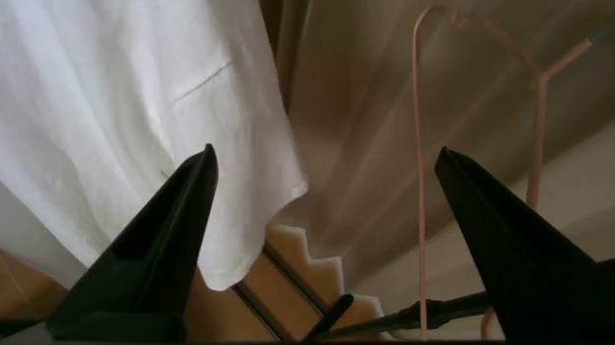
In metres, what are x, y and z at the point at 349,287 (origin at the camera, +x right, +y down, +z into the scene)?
(0.147, 0.400, 1.098)

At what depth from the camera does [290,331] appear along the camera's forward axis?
1.01 meters

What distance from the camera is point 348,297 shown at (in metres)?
1.08

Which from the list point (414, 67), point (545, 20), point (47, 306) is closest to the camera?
point (545, 20)

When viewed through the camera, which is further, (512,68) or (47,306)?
(47,306)

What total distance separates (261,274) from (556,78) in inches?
38.30

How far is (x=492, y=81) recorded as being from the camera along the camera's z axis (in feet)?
1.23

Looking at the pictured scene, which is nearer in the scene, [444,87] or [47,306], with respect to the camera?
[444,87]

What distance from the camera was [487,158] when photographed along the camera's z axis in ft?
1.45

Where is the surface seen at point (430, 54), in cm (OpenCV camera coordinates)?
(16.1, -15.5, 41.0)

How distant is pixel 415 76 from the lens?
427 mm

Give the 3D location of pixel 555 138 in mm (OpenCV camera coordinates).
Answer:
(284, -39, 359)

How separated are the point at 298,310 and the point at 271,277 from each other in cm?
14.0

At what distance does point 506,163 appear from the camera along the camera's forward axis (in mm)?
423

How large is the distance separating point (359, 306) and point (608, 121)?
3.009 feet

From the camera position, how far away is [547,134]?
36.3 cm

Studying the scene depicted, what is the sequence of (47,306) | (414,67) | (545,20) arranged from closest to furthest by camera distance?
(545,20) < (414,67) < (47,306)

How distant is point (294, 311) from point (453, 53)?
3.024 ft

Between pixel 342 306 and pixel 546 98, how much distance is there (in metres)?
0.90

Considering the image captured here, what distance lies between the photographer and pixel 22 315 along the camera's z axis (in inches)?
36.61

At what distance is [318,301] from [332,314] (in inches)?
2.42

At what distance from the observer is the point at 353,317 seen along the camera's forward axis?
3.453ft

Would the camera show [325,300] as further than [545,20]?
Yes
